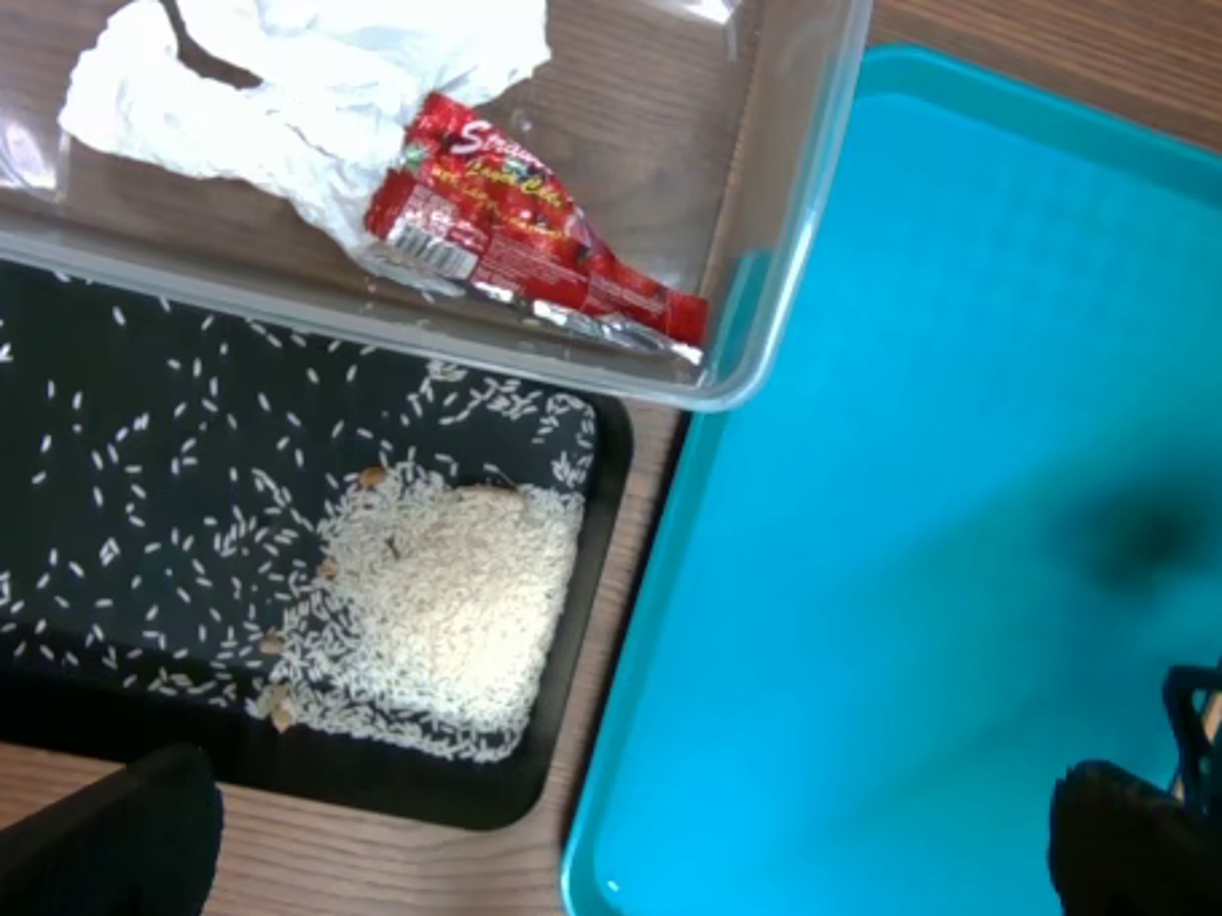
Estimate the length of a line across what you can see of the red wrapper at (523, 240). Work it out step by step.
Physical size ~ 12.1 cm
Edge pixels: (400, 158), (677, 343)
Size in the image = sqrt((677 - 400)**2 + (343 - 158)**2) = 333 px
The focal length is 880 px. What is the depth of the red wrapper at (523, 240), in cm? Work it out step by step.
Distance from the camera = focal length * physical size / size in the image = 880 * 12.1 / 333 = 32.0 cm
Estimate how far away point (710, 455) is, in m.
0.368
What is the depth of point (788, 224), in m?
0.267
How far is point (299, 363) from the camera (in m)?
0.347
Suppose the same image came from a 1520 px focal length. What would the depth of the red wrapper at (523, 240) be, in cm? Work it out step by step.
Distance from the camera = focal length * physical size / size in the image = 1520 * 12.1 / 333 = 55.2 cm
